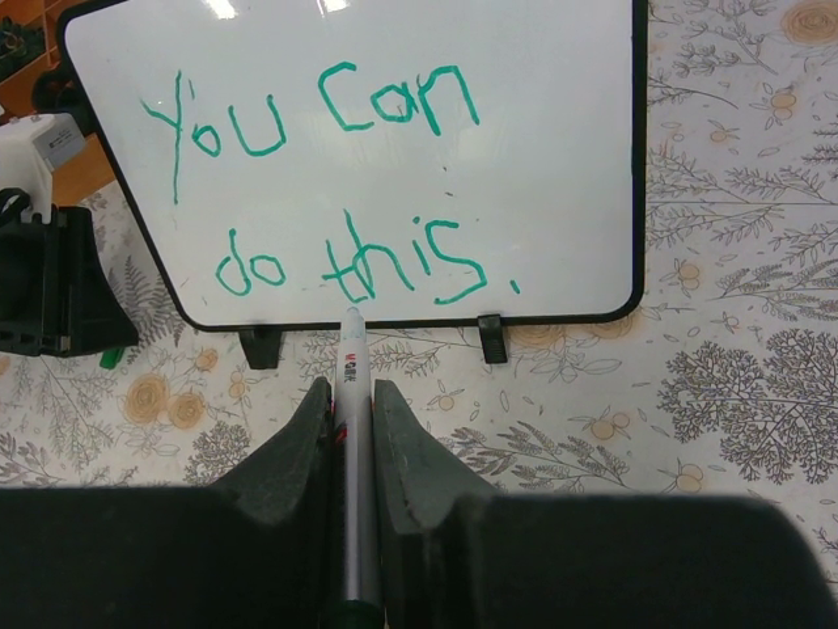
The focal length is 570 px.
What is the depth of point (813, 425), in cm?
27.8
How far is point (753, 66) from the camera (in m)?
0.36
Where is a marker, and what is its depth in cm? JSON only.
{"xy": [356, 599], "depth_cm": 8.1}
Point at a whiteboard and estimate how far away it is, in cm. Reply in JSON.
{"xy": [402, 134], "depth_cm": 28.2}
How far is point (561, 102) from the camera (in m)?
0.25
